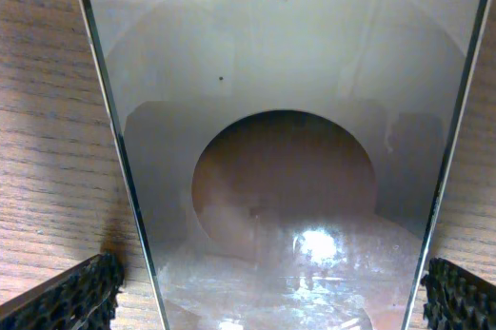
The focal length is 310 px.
What distance lies between the glossy phone near (287, 137) and the tips of the gripper?
1) 14.3 cm
2) 4.5 cm
3) 2.5 cm
4) 8.0 cm
Answer: 2
